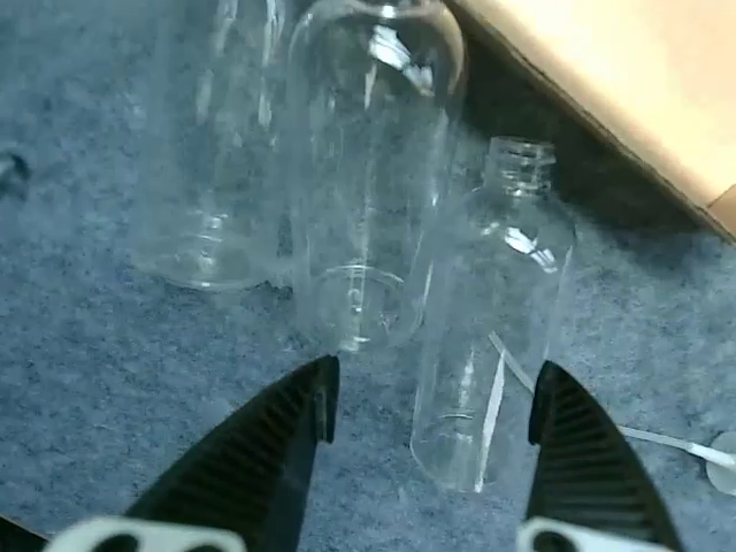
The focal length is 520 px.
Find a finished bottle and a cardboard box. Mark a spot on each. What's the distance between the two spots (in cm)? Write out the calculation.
Finished bottle: at (211, 204), depth ≈ 17.8 cm
Cardboard box: at (645, 68), depth ≈ 16.0 cm
Difference across the image ≈ 14.5 cm
Depth difference = 17.8 - 16.0 = 1.8 cm
Straight-line distance = √(difference across the image² + depth difference²) = √(14.5² + 1.8²) = 14.6 cm
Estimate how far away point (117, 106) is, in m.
0.169
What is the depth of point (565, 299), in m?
0.187
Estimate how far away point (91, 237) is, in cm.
18.3
